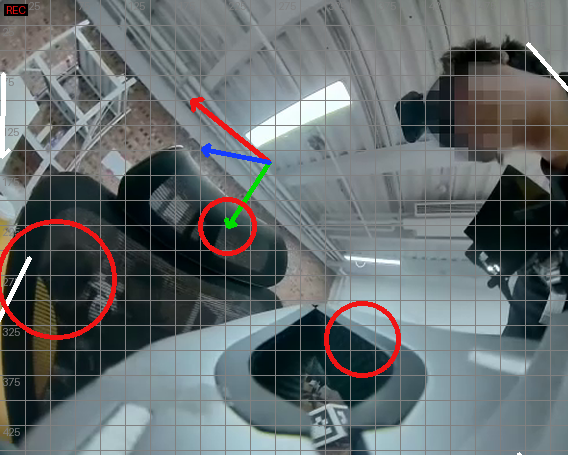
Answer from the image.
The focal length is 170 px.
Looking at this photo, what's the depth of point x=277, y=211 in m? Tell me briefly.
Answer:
About 3.16m from the camera.
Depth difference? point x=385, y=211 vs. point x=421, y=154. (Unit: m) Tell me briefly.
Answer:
Approximately 1.21m.
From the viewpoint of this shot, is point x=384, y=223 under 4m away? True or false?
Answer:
true
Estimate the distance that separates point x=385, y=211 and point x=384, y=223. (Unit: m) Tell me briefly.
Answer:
They're about 0.28m apart.
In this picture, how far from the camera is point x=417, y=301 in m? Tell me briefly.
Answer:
2.92m or so.
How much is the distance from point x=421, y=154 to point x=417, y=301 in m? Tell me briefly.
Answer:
About 3.12m, straight-line.
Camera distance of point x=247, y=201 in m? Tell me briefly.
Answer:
Around 2.77m.
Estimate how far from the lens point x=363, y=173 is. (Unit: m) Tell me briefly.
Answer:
It's about 1.88m away.
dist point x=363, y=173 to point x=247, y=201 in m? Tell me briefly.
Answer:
About 1.77m, straight-line.
